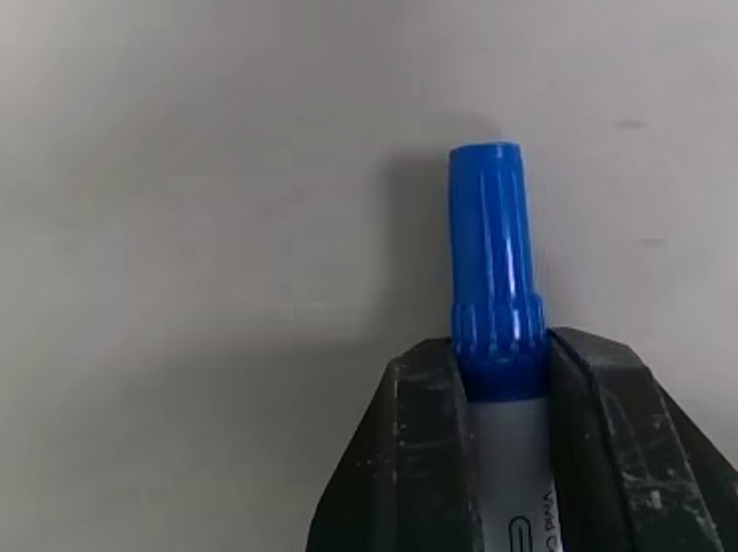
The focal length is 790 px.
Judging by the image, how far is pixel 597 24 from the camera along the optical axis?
11.0 cm

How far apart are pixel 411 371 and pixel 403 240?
0.031 meters

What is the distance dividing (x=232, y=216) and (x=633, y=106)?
0.059m

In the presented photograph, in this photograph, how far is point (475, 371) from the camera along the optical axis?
3.77 inches

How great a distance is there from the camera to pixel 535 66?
4.35 inches

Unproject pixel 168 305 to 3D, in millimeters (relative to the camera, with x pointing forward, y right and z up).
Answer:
(116, -29, -4)

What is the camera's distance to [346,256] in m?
0.113

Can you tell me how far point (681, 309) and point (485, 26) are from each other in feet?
0.160

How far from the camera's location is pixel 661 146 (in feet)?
0.355

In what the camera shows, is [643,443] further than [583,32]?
No

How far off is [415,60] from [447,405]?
56 mm

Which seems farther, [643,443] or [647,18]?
[647,18]

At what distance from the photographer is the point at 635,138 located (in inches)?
4.28

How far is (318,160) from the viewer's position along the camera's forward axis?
11.4 cm

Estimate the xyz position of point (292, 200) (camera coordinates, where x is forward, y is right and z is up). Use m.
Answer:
(0.114, -0.011, 0.011)

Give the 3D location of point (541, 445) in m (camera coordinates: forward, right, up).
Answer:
(0.095, 0.021, -0.021)

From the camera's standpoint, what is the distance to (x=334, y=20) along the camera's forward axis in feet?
0.376

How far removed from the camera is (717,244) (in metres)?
0.107

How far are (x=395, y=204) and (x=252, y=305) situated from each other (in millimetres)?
25

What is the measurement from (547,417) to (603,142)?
0.040m
